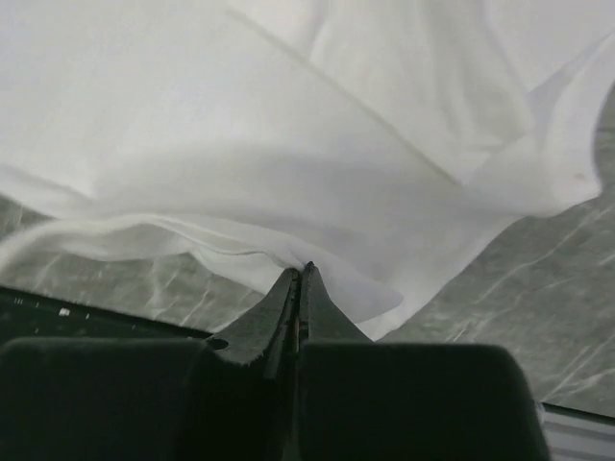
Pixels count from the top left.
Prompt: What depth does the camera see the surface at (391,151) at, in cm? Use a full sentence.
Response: The z-distance from the camera to the surface at (391,151) is 23.2 centimetres.

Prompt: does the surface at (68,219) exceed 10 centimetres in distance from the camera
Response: yes

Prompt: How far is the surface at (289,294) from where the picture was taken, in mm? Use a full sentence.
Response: Looking through the camera, the surface at (289,294) is about 110 millimetres away.

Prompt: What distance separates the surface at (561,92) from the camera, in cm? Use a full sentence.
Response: The surface at (561,92) is at a depth of 23.5 centimetres.

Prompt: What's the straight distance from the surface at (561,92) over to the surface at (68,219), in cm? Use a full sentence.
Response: As the crow flies, the surface at (561,92) to the surface at (68,219) is 30.8 centimetres.

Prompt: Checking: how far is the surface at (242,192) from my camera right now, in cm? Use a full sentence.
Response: In camera coordinates, the surface at (242,192) has a depth of 22.7 centimetres.

